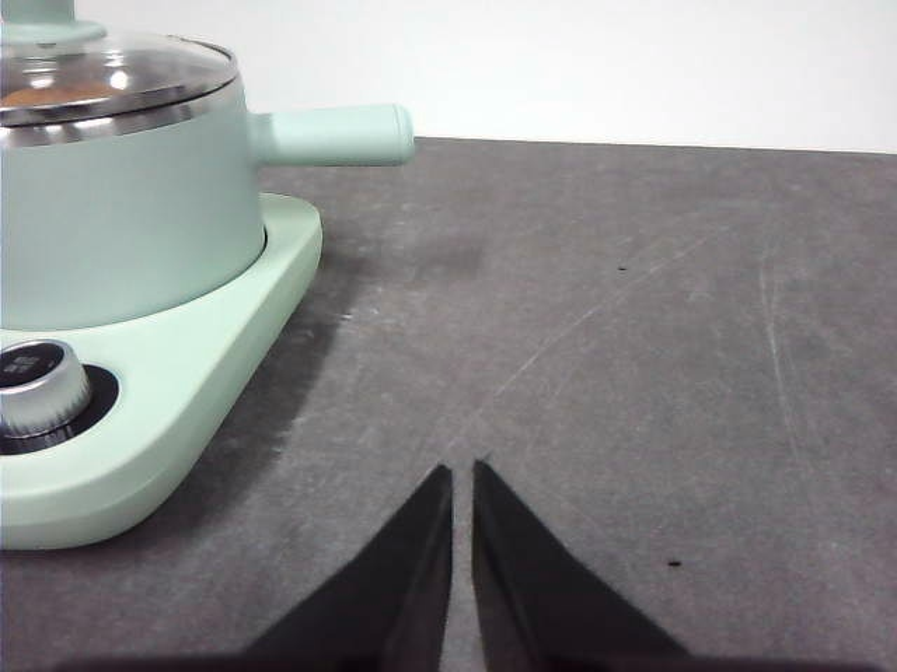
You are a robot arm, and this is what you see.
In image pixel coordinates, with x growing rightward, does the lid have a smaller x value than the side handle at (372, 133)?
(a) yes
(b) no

a

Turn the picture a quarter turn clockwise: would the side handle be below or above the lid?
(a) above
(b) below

b

